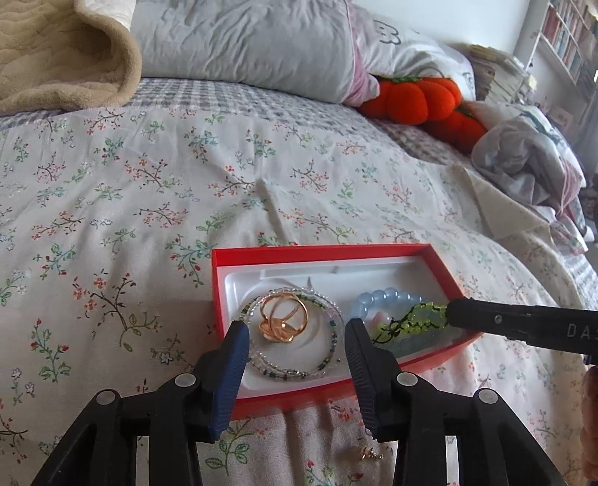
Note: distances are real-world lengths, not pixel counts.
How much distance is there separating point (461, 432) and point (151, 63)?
0.725 metres

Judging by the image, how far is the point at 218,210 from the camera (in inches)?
11.20

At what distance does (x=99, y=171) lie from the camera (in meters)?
0.279

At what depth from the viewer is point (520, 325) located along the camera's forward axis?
11.0 cm

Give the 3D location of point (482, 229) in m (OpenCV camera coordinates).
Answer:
(0.353, -0.044, 0.450)

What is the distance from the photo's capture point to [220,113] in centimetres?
35.2

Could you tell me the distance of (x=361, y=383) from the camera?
81 millimetres

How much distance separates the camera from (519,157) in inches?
20.31

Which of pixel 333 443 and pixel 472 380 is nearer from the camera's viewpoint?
pixel 333 443

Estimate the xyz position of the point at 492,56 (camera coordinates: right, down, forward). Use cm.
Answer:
(85.6, -86.6, 75.8)

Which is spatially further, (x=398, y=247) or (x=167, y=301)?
(x=398, y=247)

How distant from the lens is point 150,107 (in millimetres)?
315

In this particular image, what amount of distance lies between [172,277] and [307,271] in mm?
104

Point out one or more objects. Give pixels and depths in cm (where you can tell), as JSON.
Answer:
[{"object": "red box", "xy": [321, 254], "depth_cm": 18.8}, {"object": "gold ring", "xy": [283, 321]}]

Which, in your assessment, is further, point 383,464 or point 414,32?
point 414,32

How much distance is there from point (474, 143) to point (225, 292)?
0.826 metres

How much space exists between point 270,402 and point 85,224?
0.750ft

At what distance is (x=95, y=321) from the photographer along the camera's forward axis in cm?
14.9
